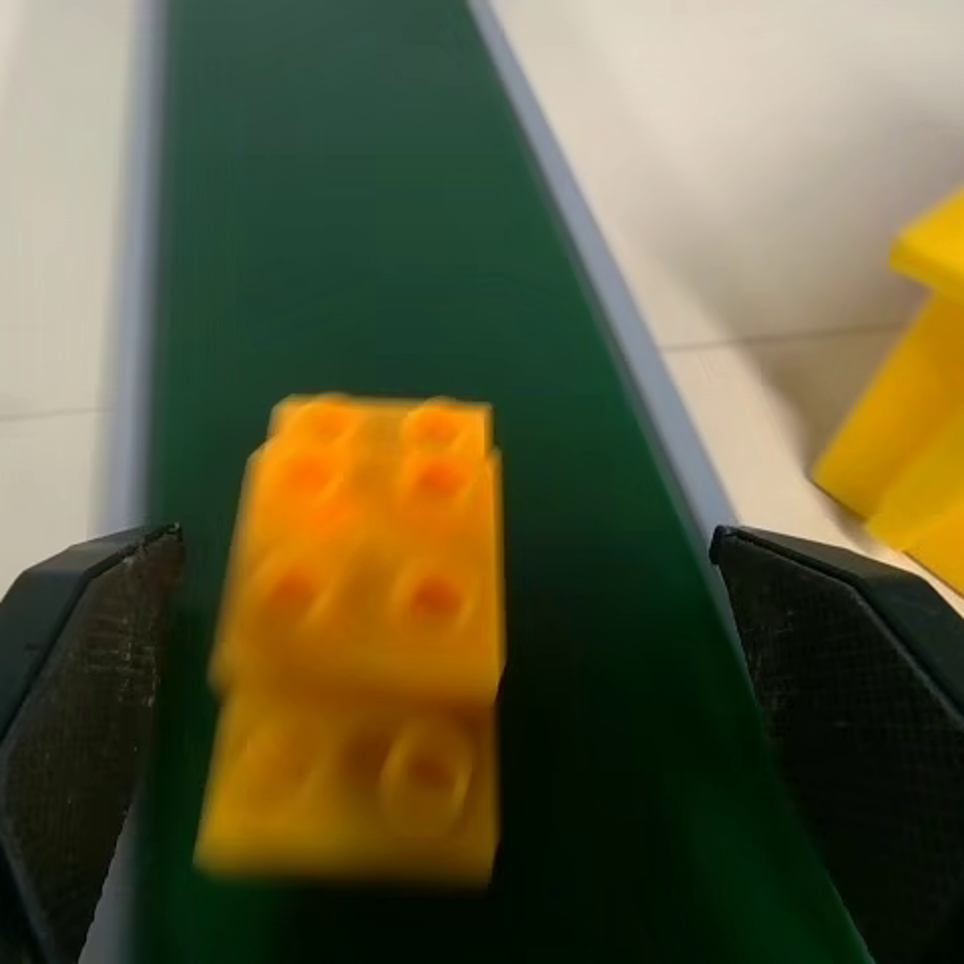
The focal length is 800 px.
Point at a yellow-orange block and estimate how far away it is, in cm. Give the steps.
Pixel: (360, 647)
Opposite edges: (220, 631), (503, 645)
Size in pixels = sqrt((503 - 220)**2 + (645 - 631)**2) = 283 px
True size ~ 3.1 cm
Depth = focal length * true size / size in pixels = 800 * 3.1 / 283 = 8.8 cm
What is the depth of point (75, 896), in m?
0.07
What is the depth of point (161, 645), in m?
0.10
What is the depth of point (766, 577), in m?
0.09
